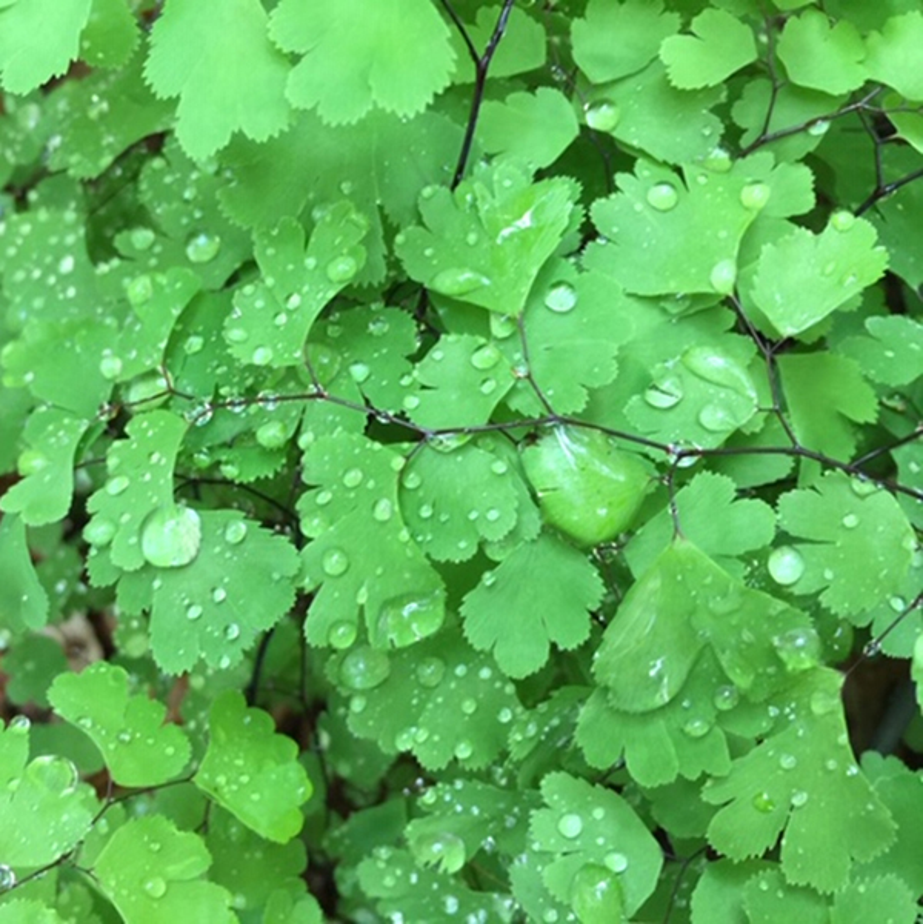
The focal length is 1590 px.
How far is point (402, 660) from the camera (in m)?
0.133
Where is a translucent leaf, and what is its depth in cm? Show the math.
Pixel: (802, 794)
Endpoints: (800, 884), (806, 672)
Span in the image = √((806 − 800)² + (884 − 672)²) = 212 px
Actual span ≈ 1.6 cm
Depth = focal length × actual span / span in the image = 1590 × 1.6 / 212 = 12.0 cm
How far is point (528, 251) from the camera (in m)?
0.125
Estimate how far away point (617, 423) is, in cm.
12.7
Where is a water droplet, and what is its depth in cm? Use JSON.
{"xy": [171, 537], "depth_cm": 12.7}
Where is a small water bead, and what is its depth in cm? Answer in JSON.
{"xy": [459, 282], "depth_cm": 12.7}
